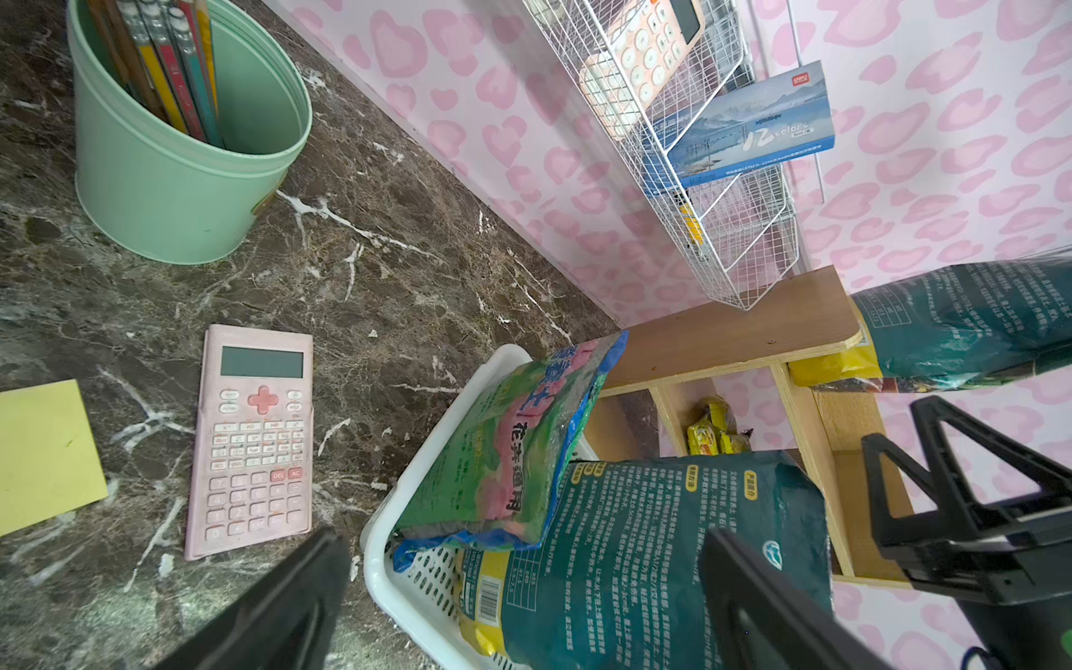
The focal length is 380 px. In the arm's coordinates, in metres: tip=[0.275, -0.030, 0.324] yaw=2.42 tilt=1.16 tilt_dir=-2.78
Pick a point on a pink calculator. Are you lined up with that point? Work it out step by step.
Pink calculator: pixel (251, 482)
Where the gripper would land, going straight down: (227, 545)
Offset right in the picture ≈ 0.003 m
Offset up in the picture ≈ 0.042 m
Picture right, in the arm's axes = (cos(yaw), sin(yaw)) = (cos(2.42), sin(2.42)) = (-0.751, 0.661)
Picture up, in the arm's axes = (-sin(yaw), cos(yaw)) = (-0.661, -0.751)
Move = offset right × picture right + offset up × picture up = 0.003 × (-0.751, 0.661) + 0.042 × (-0.661, -0.751) = (-0.030, -0.030) m
Goal = tip + move = (0.275, -0.030) + (-0.030, -0.030) = (0.245, -0.060) m
Length of the move = √((-0.030)² + (-0.030)²) = 0.042 m
Lined up (within 0.02 m)? 0.042 ≥ 0.02, so no
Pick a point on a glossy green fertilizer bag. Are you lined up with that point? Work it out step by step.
Glossy green fertilizer bag: pixel (593, 601)
Where the gripper would land, going straight down: (227, 545)
Offset right in the picture ≈ 0.198 m
Offset up in the picture ≈ -0.035 m
Picture right, in the arm's axes = (cos(yaw), sin(yaw)) = (cos(2.42), sin(2.42)) = (-0.751, 0.661)
Picture up, in the arm's axes = (-sin(yaw), cos(yaw)) = (-0.661, -0.751)
Move = offset right × picture right + offset up × picture up = 0.198 × (-0.751, 0.661) + (-0.035) × (-0.661, -0.751) = (-0.126, 0.157) m
Goal = tip + move = (0.275, -0.030) + (-0.126, 0.157) = (0.149, 0.127) m
Length of the move = √((-0.126)² + 0.157²) = 0.201 m
Lined up (within 0.02 m)? 0.201 ≥ 0.02, so no
